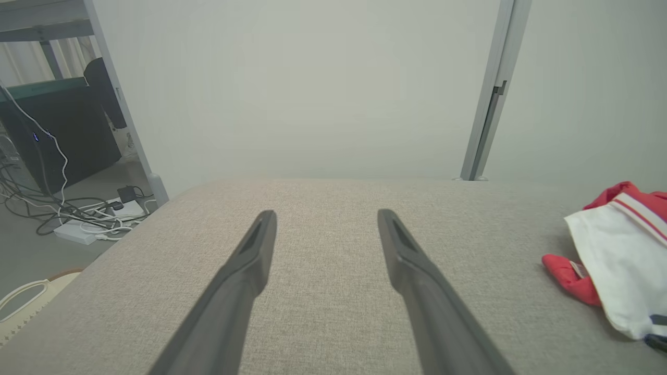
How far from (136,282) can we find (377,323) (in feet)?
0.80

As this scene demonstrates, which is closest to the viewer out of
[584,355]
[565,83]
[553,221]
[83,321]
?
[584,355]

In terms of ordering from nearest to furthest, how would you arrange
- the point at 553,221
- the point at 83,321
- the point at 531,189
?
the point at 83,321 < the point at 553,221 < the point at 531,189

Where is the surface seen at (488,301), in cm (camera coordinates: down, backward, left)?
(8.9, -21.9, -13.6)

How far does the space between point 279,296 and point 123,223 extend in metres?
1.11

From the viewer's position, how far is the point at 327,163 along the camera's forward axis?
74.3 cm

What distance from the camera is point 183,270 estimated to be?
26.5 centimetres

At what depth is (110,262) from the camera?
0.947ft

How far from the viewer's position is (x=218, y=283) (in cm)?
6.9

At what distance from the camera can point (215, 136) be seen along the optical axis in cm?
72.5

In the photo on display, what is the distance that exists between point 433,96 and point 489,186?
12.65 inches

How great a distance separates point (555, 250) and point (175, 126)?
2.845 ft

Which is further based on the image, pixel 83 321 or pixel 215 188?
pixel 215 188

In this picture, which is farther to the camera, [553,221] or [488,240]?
[553,221]

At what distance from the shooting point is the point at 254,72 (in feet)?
2.09

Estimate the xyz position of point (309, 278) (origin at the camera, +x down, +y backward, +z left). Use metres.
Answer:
(0.075, -0.245, 0.022)

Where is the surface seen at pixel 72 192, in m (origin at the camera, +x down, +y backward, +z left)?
(-0.045, -1.287, 1.381)

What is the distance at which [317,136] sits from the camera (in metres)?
0.70

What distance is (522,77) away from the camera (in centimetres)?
60.2

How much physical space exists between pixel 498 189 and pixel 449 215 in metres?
0.14

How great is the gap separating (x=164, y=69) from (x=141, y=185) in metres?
0.88

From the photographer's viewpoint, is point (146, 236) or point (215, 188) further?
point (215, 188)

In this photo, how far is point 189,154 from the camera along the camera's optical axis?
29.90 inches
